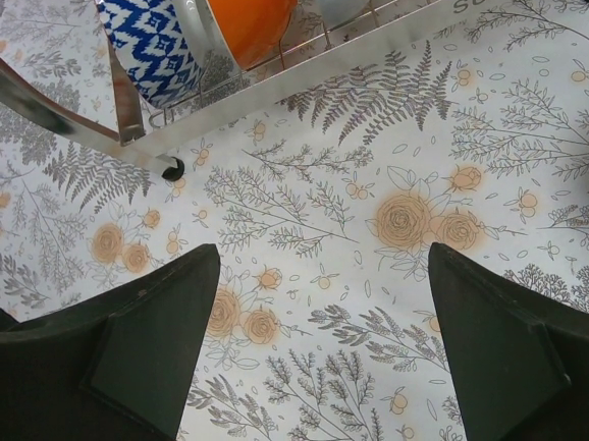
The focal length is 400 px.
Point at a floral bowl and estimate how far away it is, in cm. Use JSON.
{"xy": [159, 53], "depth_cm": 27.5}
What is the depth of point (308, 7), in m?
0.373
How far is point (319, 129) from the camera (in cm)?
34.3
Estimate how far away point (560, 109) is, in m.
0.283
